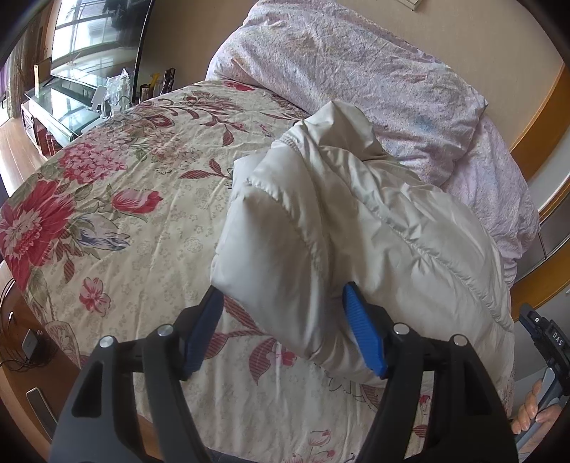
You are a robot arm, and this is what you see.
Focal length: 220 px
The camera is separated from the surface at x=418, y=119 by 0.367 metres.
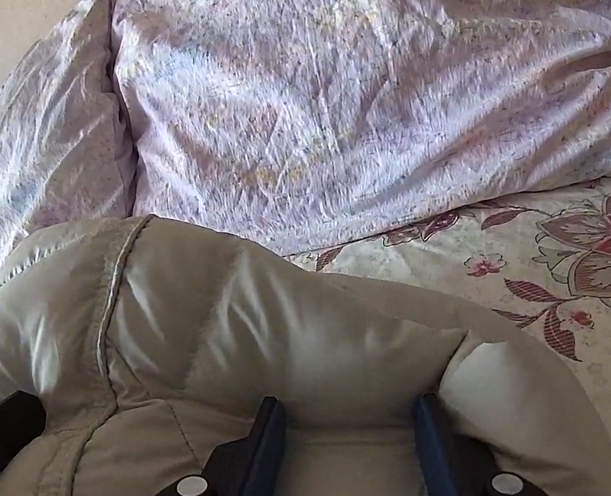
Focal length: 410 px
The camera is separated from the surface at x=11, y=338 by 0.125 metres.
